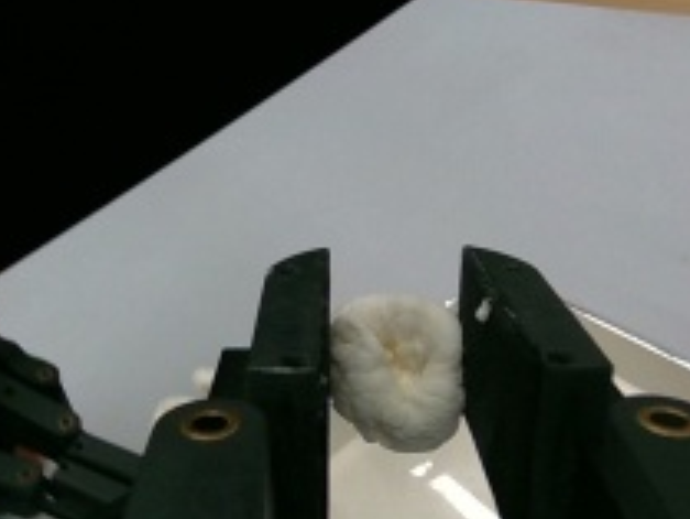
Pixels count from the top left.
Input: Find the distance between the spot at pixel (529, 84) and the camera. Tell me briefly.
Output: I'd estimate 0.446 metres.
Input: Is the spot at pixel (420, 114) at a shallower depth than the spot at pixel (368, 54)?
Output: yes
Input: Is it the case that the spot at pixel (166, 259) lies farther from the camera than the spot at pixel (552, 428)?
Output: yes
